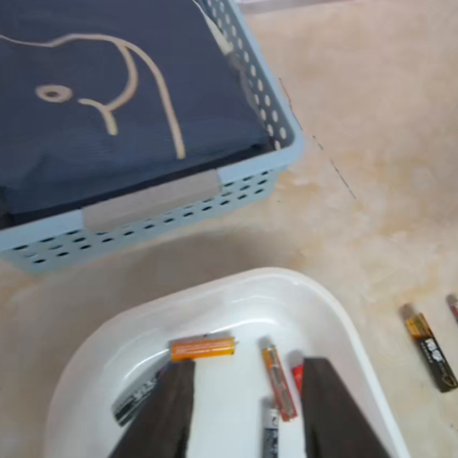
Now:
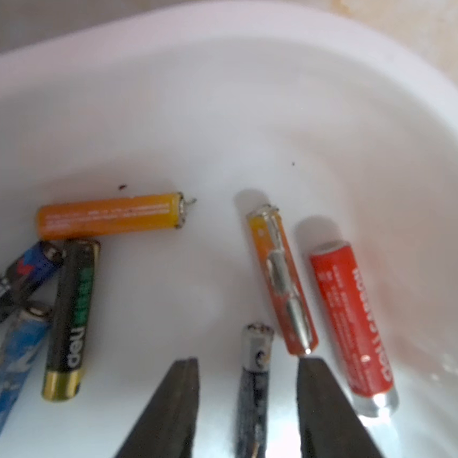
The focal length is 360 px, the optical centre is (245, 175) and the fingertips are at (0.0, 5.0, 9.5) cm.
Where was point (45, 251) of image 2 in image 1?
[173, 364]
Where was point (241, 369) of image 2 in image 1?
[263, 428]
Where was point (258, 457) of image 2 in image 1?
out of view
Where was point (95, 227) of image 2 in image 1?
[196, 353]
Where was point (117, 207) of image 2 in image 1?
[206, 344]
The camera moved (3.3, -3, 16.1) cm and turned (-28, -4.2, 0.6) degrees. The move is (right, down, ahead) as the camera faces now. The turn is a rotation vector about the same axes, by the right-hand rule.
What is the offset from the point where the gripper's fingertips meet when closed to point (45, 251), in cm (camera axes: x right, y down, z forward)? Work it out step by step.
Same point in image 1: (173, 364)
Lens distortion: small
Without the rotation = (173, 364) rotated by (28, 4.2, -0.6) degrees = (208, 173)
Disparity in x = 208 - 45 = 163 px
Pixels from centre = 208 - 245 = -37 px
Depth = (focal length * move right - pixels from centre * move ahead) / disparity = (360 * 3.3 - (-37) * 16.1) / 163 = (1188 - (-595.7)) / 163 = 1783.7 / 163 = 10.9 cm
Right of the camera = (x - centre x) * depth / focal length = (45 - 245) * 10.9 / 360 = -6.1 cm
Down from the camera = (y - centre y) * depth / focal length = (251 - 175) * 10.9 / 360 = 2.3 cm
From the fingertips = (right, down, depth) - fingertips = (-6.1, 2.3, 10.9) - (0.0, 5.0, 9.5) = (-6.1, -2.7, 1.4) cm
Between the fingers? no
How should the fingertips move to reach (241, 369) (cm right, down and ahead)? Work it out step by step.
Same point in image 1: (263, 428)
Lens distortion: small, but non-square pixels can throw off triangulation
Depth by eye ≈ 11.7 cm
Right of the camera ≈ -0.1 cm
Down from the camera ≈ 5.9 cm
From the fingertips = (right, down, depth) - fingertips = (-0.1, 5.9, 11.7) - (0.0, 5.0, 9.5) = (-0.1, 0.9, 2.2) cm
Between the fingers? no
